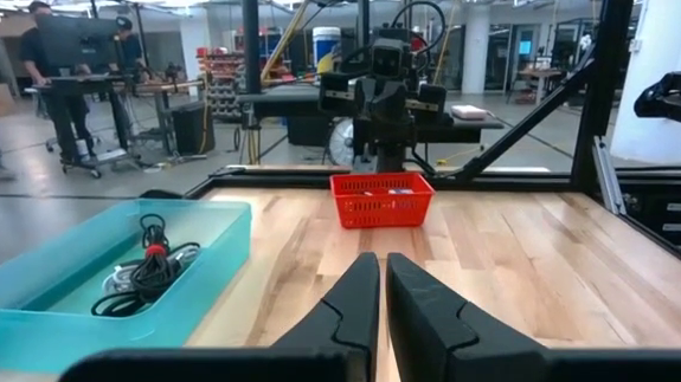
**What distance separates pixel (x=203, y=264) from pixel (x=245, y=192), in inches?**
15 in

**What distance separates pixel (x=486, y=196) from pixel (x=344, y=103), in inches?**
12 in

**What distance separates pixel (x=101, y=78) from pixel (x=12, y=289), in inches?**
138 in

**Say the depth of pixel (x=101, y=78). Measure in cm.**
326 cm

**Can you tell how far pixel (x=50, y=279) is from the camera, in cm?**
41 cm

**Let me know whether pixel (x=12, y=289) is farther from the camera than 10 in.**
yes

